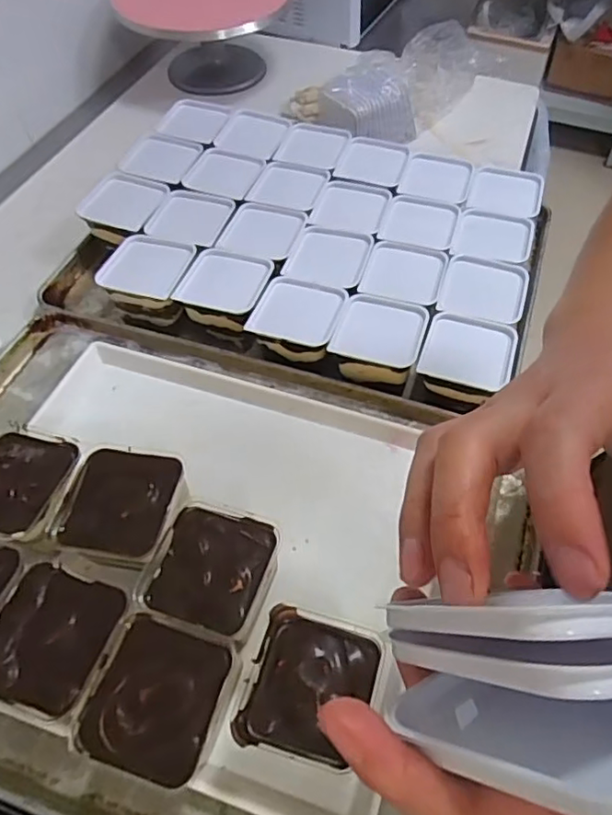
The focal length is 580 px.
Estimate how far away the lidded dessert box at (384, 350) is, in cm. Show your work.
Edge pixels: (333, 331), (419, 353)
Physical size ≈ 10.0 cm
Apparent size = √((419 − 333)² + (353 − 331)²) = 89 px
Depth = focal length × physical size ÷ apparent size = 580 × 10.0 ÷ 89 = 65.2 cm
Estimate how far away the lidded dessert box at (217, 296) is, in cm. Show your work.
Edge pixels: (240, 256), (202, 325)
Physical size ≈ 9.4 cm
Apparent size = √((240 − 202)² + (325 − 256)²) = 79 px
Depth = focal length × physical size ÷ apparent size = 580 × 9.4 ÷ 79 = 69.0 cm
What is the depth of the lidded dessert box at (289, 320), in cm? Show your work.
Edge pixels: (256, 304), (332, 333)
Physical size ≈ 9.3 cm
Apparent size = √((332 − 256)² + (333 − 304)²) = 81 px
Depth = focal length × physical size ÷ apparent size = 580 × 9.3 ÷ 81 = 66.6 cm
